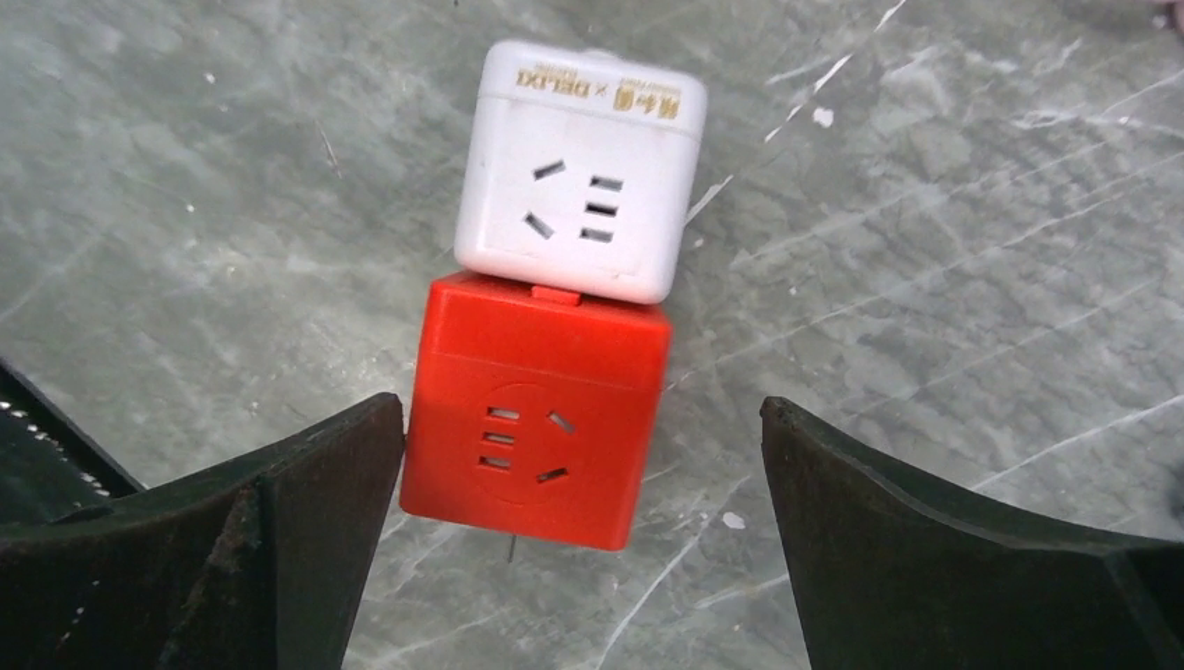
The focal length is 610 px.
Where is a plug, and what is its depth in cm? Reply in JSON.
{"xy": [589, 119], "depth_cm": 14.6}
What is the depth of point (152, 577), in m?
0.067
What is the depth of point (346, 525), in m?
0.116
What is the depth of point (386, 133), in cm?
20.5
